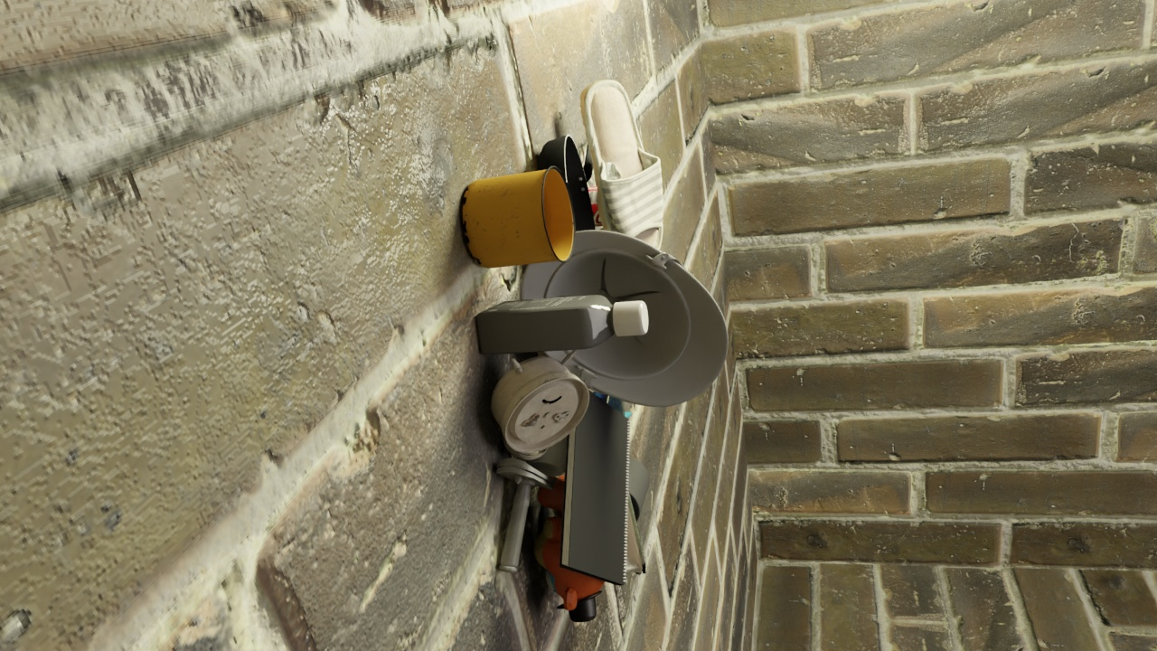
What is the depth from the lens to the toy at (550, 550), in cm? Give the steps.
Opposite edges: (538, 490), (589, 621)
Physical size across the view ≈ 17.2 cm
Size in the image = √((589 - 538)² + (621 - 490)²) = 141 px
Focal length ≈ 830 px
Distance from the camera = focal length · physical size / size in the image = 830 · 17.2 / 141 = 101.2 cm
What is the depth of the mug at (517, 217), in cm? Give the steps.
Opposite edges: (460, 217), (574, 217)
Physical size across the view ≈ 12.3 cm
Size in the image = 574 - 460 = 114 px
Distance from the camera = focal length · physical size / size in the image = 830 · 12.3 / 114 = 89.6 cm
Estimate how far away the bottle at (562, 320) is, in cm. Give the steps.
Opposite edges: (476, 331), (649, 317)
Physical size across the view ≈ 18.6 cm
Size in the image = √((649 - 476)² + (331 - 317)²) = 174 px
Distance from the camera = focal length · physical size / size in the image = 830 · 18.6 / 174 = 88.7 cm
